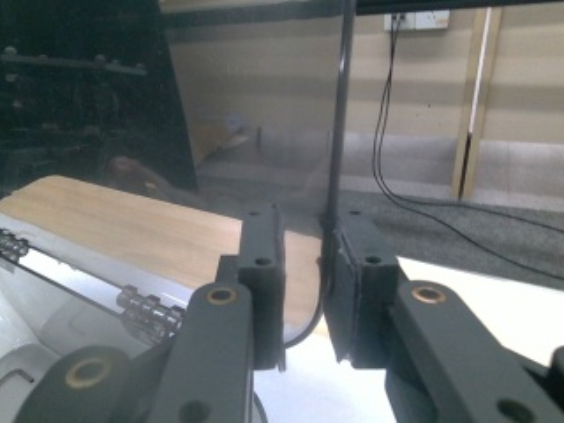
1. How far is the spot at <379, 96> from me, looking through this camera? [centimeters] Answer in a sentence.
The estimated depth of the spot at <379, 96> from the camera is 124.2 cm.
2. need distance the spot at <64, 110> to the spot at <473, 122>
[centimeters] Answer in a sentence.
The spot at <64, 110> and the spot at <473, 122> sit about 124.9 cm from each other.
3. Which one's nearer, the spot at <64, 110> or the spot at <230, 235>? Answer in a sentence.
Comparing the spot at <64, 110> and the spot at <230, 235>, the smaller distance from the camera belongs to the spot at <230, 235>.
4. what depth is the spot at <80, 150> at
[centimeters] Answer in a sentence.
The spot at <80, 150> has a depth from the camera of 18.2 cm.
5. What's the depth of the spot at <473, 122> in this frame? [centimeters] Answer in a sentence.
Measured from the camera, the spot at <473, 122> is 119.4 cm away.
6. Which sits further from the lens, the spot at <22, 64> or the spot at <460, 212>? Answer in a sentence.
Between the spot at <460, 212> and the spot at <22, 64>, the more distant from the lens is the spot at <460, 212>.
